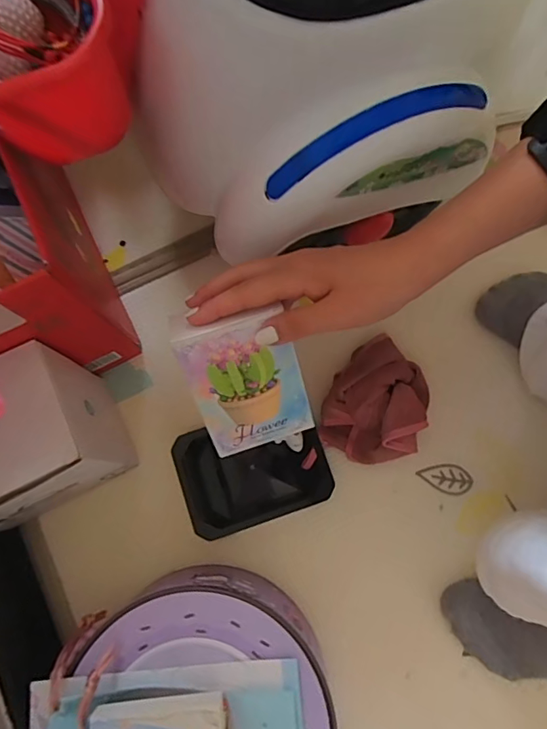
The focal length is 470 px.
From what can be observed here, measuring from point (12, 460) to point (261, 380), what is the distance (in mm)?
182

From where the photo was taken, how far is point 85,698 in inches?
12.30

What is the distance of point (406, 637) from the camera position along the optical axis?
429 mm

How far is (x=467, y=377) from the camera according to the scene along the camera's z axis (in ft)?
1.54

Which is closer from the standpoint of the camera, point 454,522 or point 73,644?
point 73,644

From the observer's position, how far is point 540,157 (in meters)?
0.27

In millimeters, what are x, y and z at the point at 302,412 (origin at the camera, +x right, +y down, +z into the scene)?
(22, 37, 360)

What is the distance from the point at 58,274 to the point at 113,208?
242mm

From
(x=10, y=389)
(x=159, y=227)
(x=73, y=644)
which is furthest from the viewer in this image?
(x=159, y=227)

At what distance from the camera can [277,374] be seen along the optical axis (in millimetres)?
336

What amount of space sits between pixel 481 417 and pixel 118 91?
416mm

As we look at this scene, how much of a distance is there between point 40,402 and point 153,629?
187 mm

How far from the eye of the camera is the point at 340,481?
17.91 inches

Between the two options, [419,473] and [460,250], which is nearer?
[460,250]

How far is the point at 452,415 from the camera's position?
1.543ft

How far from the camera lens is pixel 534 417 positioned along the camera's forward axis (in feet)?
1.51

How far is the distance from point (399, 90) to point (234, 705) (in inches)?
17.22

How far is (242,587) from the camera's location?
0.38 m

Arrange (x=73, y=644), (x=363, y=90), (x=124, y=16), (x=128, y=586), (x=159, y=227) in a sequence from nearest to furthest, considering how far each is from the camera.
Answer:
(x=124, y=16) < (x=363, y=90) < (x=73, y=644) < (x=128, y=586) < (x=159, y=227)

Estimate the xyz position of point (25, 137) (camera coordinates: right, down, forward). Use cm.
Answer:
(-14.8, -13.5, 27.9)

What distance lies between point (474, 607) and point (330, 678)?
14.2 centimetres

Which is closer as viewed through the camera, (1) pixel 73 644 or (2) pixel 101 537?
(1) pixel 73 644

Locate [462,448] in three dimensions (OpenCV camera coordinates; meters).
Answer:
(0.189, 0.084, 0.467)
